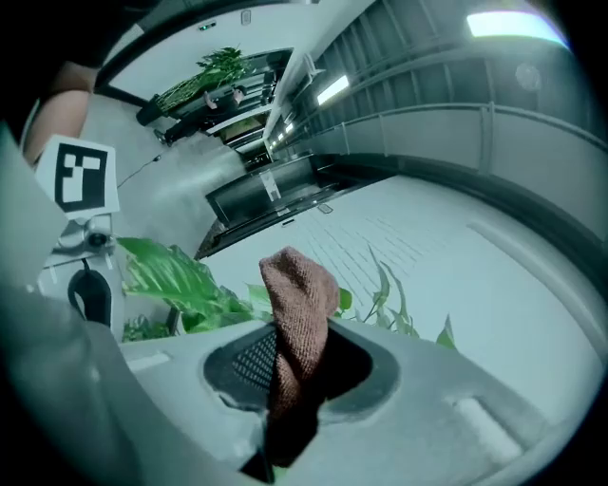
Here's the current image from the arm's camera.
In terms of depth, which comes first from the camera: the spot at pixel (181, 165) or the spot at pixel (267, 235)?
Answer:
The spot at pixel (267, 235)
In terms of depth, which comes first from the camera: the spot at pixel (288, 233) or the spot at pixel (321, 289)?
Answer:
The spot at pixel (321, 289)
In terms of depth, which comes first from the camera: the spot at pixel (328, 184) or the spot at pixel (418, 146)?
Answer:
The spot at pixel (418, 146)
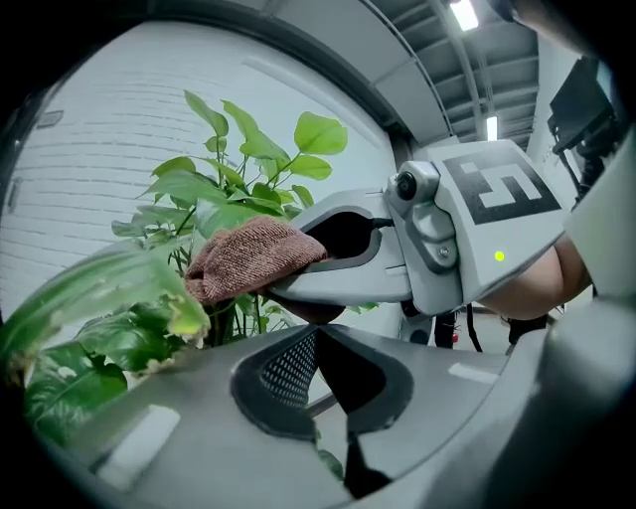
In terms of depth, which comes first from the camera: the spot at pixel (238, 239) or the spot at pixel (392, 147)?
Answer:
The spot at pixel (238, 239)
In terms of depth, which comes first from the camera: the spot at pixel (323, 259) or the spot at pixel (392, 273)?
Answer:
The spot at pixel (392, 273)
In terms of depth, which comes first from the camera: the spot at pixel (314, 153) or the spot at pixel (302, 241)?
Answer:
The spot at pixel (302, 241)
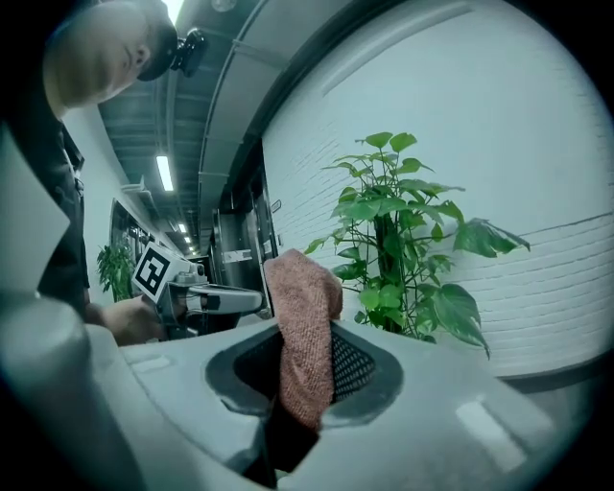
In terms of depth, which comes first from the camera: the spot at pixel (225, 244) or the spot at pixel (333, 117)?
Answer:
The spot at pixel (333, 117)
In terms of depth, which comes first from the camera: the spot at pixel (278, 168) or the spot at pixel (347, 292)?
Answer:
The spot at pixel (347, 292)
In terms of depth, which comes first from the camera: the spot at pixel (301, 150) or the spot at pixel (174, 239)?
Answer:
The spot at pixel (301, 150)
